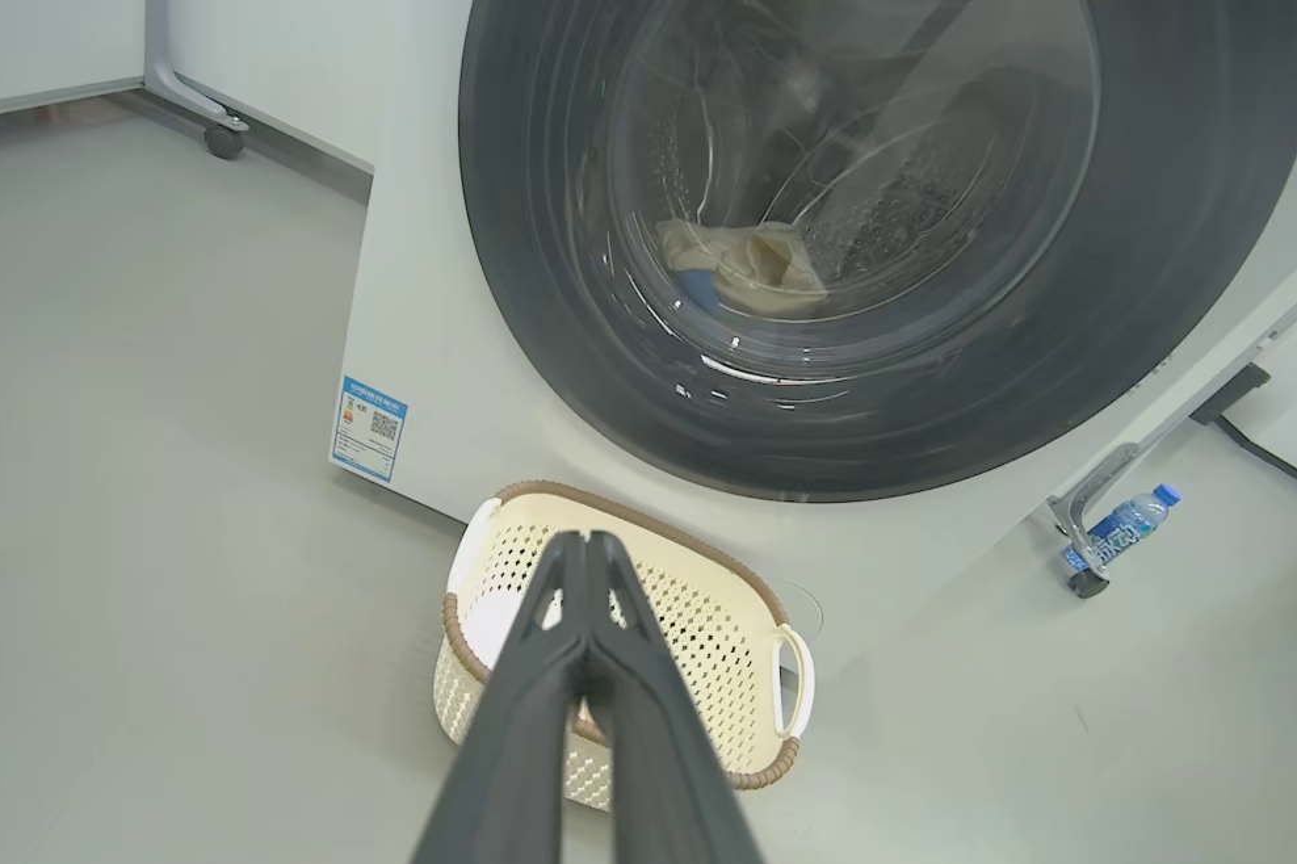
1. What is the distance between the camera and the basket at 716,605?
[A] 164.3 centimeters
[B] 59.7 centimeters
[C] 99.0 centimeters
[B]
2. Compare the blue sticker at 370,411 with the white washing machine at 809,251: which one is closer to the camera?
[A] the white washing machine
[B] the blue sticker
[A]
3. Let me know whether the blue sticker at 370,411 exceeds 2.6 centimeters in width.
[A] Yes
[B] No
[A]
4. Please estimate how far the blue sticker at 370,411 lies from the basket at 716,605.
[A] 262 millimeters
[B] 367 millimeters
[B]
